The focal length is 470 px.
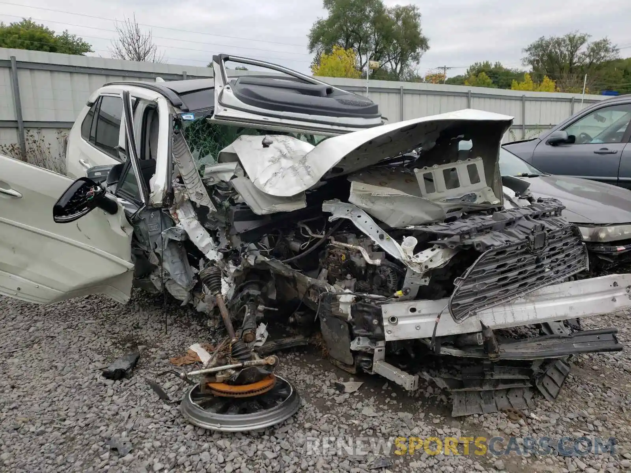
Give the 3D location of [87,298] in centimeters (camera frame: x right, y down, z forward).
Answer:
(-228, 62, 471)

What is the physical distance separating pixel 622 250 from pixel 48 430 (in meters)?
4.55

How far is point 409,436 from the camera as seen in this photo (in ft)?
8.30

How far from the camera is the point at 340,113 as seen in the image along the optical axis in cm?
361

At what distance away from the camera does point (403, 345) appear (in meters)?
2.78

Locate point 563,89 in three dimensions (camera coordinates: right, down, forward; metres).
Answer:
(18.03, -10.67, 34.28)

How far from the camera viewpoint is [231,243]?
10.7 feet

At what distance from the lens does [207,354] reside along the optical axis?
308 cm

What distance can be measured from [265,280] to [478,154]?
5.37 feet

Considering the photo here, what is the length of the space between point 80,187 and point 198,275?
0.99 metres

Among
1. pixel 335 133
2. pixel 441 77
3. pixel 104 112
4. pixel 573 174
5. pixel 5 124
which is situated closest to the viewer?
pixel 335 133

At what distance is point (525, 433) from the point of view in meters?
2.54

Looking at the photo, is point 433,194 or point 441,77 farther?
point 441,77

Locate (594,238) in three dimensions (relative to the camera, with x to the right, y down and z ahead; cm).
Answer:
(245, 2, 414)

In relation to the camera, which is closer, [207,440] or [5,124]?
[207,440]

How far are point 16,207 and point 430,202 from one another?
262 centimetres

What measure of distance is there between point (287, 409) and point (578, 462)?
1489 mm

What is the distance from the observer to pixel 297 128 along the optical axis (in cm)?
346

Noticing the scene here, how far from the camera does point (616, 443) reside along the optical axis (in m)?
2.46

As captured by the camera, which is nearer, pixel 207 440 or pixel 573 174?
pixel 207 440

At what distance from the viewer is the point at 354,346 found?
266 centimetres

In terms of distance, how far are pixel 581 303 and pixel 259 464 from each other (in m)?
1.99

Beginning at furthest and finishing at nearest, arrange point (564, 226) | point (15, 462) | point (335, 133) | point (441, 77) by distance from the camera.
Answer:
point (441, 77)
point (335, 133)
point (564, 226)
point (15, 462)
